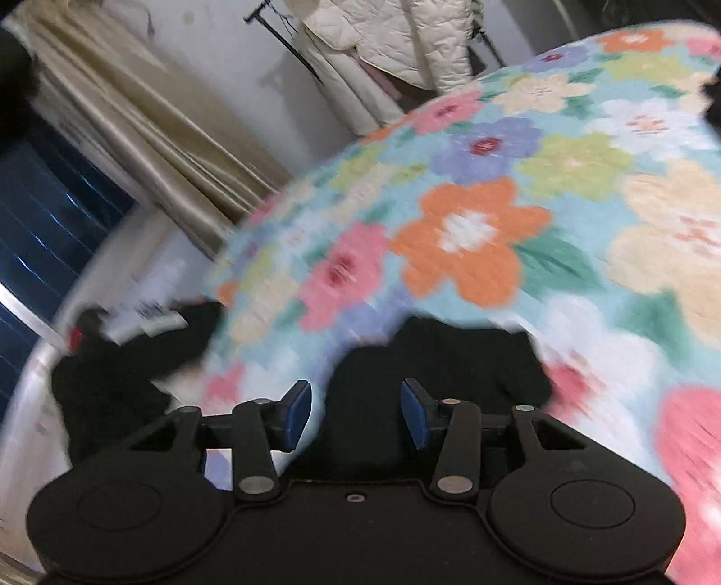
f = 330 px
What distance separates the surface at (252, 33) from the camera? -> 35.9 inches
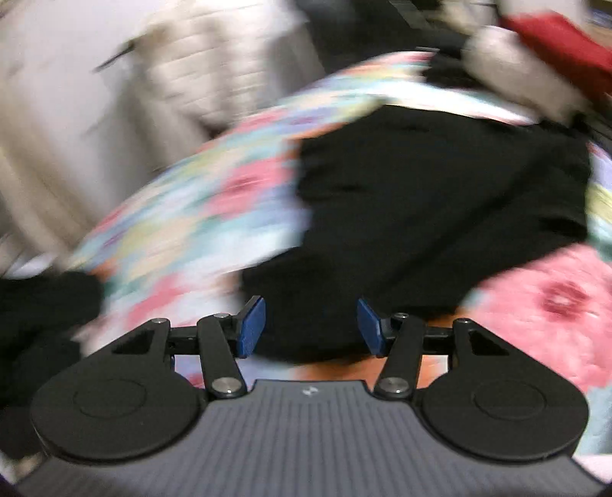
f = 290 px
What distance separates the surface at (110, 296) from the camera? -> 16.9 inches
